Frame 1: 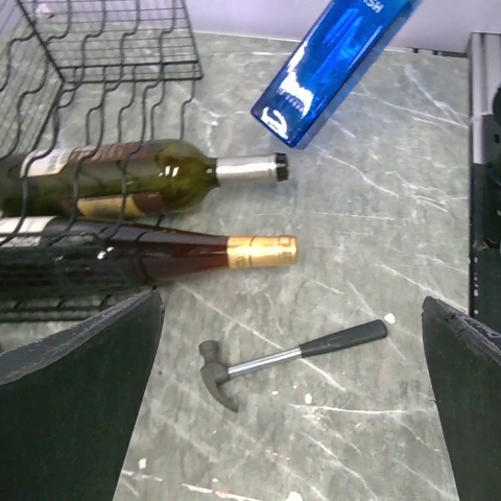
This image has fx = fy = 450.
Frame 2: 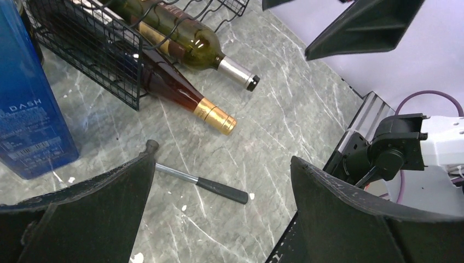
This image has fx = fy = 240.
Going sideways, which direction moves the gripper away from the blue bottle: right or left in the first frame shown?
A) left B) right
A)
